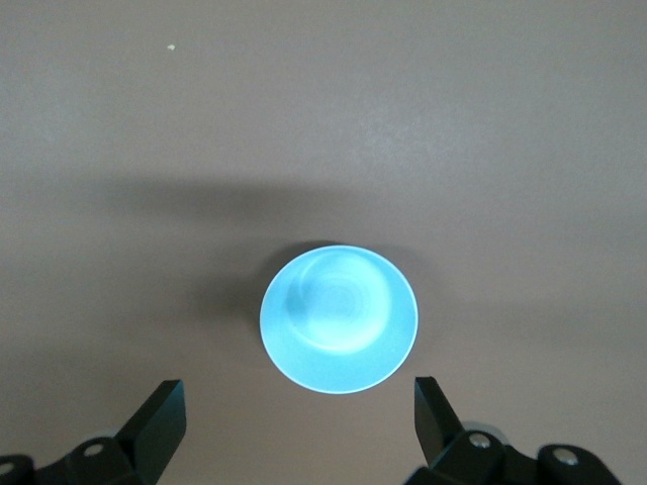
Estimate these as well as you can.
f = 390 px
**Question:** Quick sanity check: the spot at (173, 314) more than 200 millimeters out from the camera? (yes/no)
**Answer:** Yes.

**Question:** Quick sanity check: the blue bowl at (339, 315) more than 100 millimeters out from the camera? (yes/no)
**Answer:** Yes.

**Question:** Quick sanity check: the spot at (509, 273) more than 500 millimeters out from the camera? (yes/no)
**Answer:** No.

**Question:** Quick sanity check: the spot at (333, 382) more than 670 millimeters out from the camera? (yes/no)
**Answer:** No.

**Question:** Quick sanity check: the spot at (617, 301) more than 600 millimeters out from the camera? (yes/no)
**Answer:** No.

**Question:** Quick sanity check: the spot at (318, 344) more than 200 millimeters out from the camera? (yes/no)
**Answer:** Yes.

